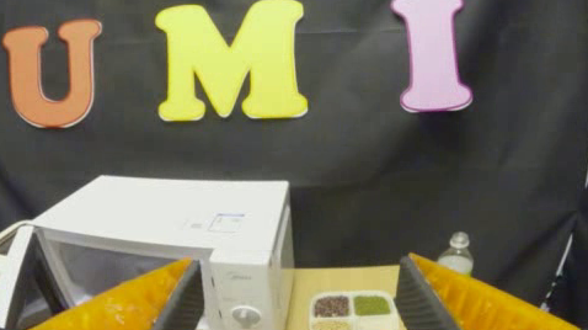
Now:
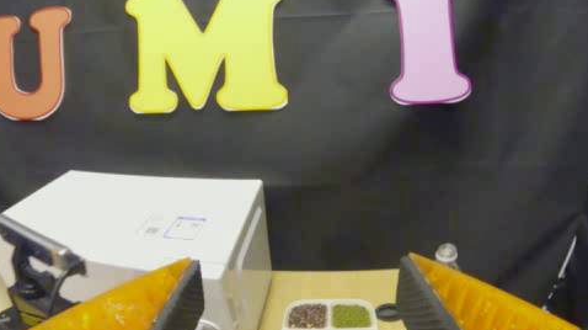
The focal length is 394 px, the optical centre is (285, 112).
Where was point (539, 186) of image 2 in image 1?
[536, 186]
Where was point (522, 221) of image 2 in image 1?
[521, 219]
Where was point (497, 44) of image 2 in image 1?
[496, 57]
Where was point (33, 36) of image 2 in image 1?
[62, 46]
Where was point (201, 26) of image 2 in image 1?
[227, 41]
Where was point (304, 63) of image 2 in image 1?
[322, 75]
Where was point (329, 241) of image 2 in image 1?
[344, 240]
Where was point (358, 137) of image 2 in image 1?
[370, 142]
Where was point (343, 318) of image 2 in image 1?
[365, 307]
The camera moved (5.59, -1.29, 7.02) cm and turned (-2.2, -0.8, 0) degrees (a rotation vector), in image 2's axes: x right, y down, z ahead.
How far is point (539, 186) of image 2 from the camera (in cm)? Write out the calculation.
Match in image 1: (536, 186)
Lens distortion: too large to triangulate
Estimated depth ≈ 75.5 cm
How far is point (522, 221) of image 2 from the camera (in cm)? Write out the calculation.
Match in image 1: (521, 219)
Lens distortion: too large to triangulate
Estimated depth ≈ 77.8 cm
